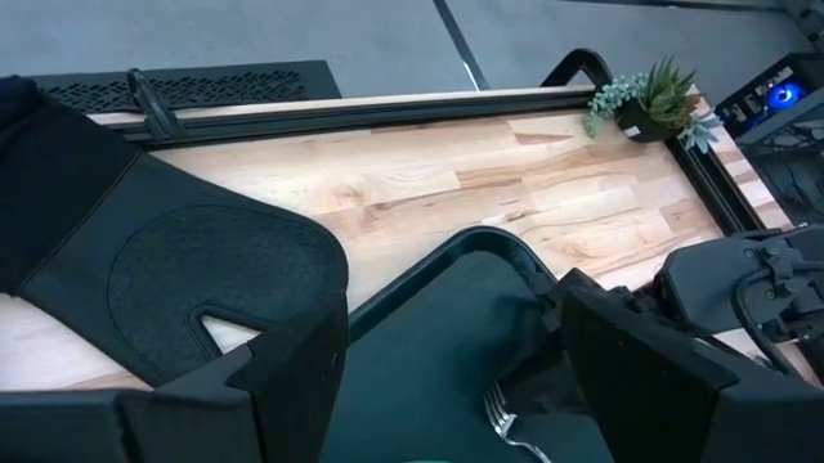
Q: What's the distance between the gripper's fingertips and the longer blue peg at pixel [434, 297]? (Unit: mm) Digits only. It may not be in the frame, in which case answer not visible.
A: not visible
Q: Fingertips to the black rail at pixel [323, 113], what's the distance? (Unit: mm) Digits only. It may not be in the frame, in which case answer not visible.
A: 408
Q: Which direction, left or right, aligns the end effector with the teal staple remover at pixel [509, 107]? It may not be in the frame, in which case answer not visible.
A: not visible
